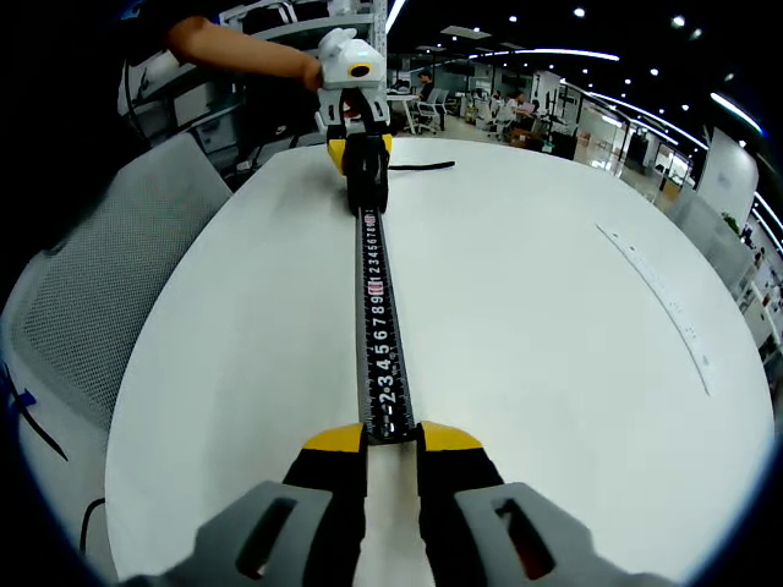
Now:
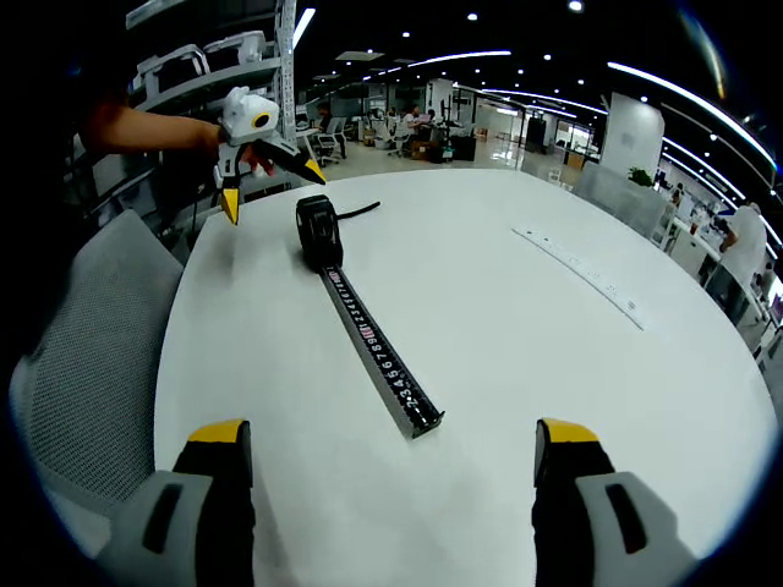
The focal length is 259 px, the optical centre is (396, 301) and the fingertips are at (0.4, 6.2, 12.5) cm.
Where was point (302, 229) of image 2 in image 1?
[345, 160]
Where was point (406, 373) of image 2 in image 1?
[398, 354]
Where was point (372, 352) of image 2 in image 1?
[369, 314]
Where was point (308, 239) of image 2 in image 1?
[351, 173]
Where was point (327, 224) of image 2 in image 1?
[370, 158]
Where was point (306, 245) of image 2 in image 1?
[350, 181]
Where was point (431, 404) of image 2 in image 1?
[410, 409]
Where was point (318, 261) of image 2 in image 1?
[357, 199]
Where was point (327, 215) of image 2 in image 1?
[374, 150]
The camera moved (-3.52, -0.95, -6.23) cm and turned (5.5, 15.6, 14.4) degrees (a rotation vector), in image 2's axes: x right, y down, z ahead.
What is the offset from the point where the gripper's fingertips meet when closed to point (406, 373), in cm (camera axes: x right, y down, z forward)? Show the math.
In image 1: (398, 354)
Lens distortion: small
Without the rotation = (398, 354) rotated by (-5.5, -15.6, -14.4) degrees = (343, 389)
Parallax in x = 343 - 406 = -63 px
Pixels from centre = 343 - 396 = -53 px
Depth = (focal length * move right - pixels from centre * move ahead) / parallax = (259 * (-3.52) - (-53) * (-6.23)) / (-63) = (-911.68 - 330.19) / (-63) = -1241.87 / (-63) = 19.7 cm
Right of the camera = (x - centre x) * depth / focal length = (406 - 396) * 19.7 / 259 = 0.8 cm
Down from the camera = (y - centre y) * depth / focal length = (373 - 301) * 19.7 / 259 = 5.5 cm
From the fingertips = (right, down, depth) - fingertips = (0.8, 5.5, 19.7) - (0.4, 6.2, 12.5) = (0.4, -0.7, 7.2) cm
Between the fingers? no
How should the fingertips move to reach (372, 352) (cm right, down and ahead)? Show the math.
In image 1: (369, 314)
Lens distortion: small
Without the rotation = (369, 314) rotated by (-5.5, -15.6, -14.4) degrees = (302, 357)
Parallax in x = 302 - 372 = -70 px
Pixels from centre = 302 - 396 = -94 px
Depth = (focal length * move right - pixels from centre * move ahead) / parallax = (259 * (-3.52) - (-94) * (-6.23)) / (-70) = (-911.68 - 585.62) / (-70) = -1497.3 / (-70) = 21.4 cm
Right of the camera = (x - centre x) * depth / focal length = (372 - 396) * 21.4 / 259 = -2.0 cm
Down from the camera = (y - centre y) * depth / focal length = (352 - 301) * 21.4 / 259 = 4.2 cm
From the fingertips = (right, down, depth) - fingertips = (-2.0, 4.2, 21.4) - (0.4, 6.2, 12.5) = (-2.4, -2.0, 8.9) cm
Between the fingers? no
